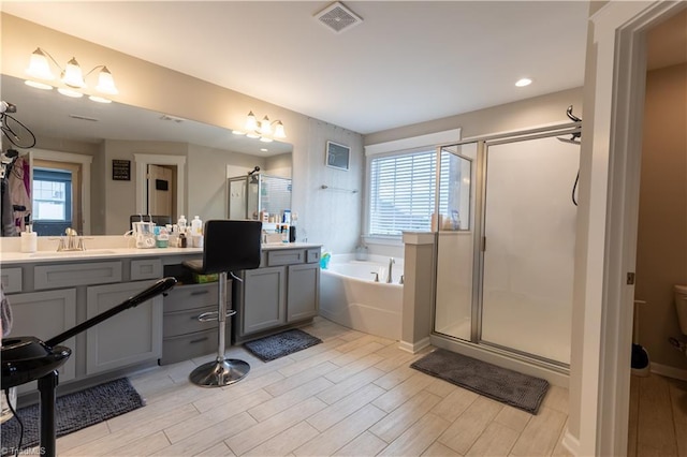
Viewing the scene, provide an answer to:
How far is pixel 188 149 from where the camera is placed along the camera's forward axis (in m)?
2.89

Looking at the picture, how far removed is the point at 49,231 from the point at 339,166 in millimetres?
3056

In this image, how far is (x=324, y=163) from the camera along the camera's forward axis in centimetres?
407

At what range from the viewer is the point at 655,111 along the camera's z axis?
8.03 ft

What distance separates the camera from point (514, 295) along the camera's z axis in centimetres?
288

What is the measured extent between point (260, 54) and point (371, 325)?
8.65 feet

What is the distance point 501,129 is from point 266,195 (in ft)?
8.90

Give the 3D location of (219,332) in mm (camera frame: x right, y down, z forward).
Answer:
(-904, 755, 2232)

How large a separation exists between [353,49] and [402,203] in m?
2.34

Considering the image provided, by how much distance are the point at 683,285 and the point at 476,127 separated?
7.42 ft

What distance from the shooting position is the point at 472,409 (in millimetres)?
1882

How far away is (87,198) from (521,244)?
372 centimetres

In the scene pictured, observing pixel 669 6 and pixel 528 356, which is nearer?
pixel 669 6

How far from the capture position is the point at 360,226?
4723 mm

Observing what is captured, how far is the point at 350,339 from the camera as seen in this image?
9.75 ft

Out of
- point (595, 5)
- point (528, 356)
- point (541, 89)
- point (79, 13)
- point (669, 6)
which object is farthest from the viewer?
point (541, 89)

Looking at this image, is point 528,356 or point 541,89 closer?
point 528,356

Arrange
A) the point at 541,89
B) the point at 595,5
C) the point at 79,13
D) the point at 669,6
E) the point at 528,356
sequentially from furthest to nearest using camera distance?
1. the point at 541,89
2. the point at 528,356
3. the point at 79,13
4. the point at 595,5
5. the point at 669,6

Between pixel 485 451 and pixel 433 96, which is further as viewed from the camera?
pixel 433 96

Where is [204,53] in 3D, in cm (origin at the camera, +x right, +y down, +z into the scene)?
(-109, -138, 240)

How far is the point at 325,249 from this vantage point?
4.15 meters

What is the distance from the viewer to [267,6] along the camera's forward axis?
1.88 m

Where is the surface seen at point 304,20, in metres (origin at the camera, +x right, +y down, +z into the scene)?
(-0.26, -1.37, 2.02)
